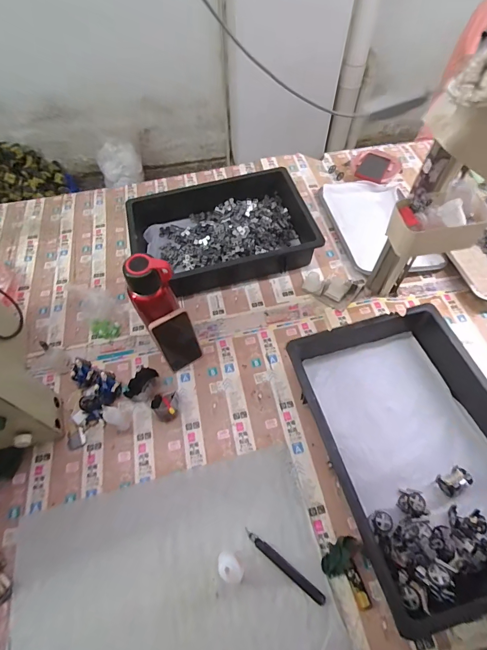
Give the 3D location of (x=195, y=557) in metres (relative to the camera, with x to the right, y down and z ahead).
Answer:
(-0.077, 0.374, 0.540)

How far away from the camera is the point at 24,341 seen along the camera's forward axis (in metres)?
0.748

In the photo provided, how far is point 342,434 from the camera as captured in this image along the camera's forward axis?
2.063 feet

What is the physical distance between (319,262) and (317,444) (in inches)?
17.66

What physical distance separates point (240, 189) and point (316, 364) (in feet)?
1.782

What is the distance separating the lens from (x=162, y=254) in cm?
88.0

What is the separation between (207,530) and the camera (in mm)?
559

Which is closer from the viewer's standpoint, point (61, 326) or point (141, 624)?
point (141, 624)

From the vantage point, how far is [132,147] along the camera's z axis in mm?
1766

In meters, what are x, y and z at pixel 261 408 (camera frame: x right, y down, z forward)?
(0.036, 0.167, 0.669)

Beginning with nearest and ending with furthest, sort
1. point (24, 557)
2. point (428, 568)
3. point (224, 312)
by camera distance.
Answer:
point (428, 568)
point (24, 557)
point (224, 312)

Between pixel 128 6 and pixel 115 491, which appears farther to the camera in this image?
pixel 128 6

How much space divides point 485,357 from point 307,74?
1610 mm

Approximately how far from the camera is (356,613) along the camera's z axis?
49.1 cm

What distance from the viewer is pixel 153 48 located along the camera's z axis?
160.6cm

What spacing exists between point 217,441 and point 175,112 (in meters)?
1.854

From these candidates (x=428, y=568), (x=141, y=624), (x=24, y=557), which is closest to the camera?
(x=428, y=568)

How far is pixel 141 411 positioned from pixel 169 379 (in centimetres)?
8.3

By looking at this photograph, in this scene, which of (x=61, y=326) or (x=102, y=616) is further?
(x=61, y=326)

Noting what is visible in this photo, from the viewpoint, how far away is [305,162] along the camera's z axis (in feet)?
3.499

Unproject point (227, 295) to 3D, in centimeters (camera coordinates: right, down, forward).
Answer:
(-3.9, -7.2, 81.9)

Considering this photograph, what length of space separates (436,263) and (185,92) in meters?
1.575

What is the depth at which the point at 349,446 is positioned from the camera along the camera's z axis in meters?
0.619
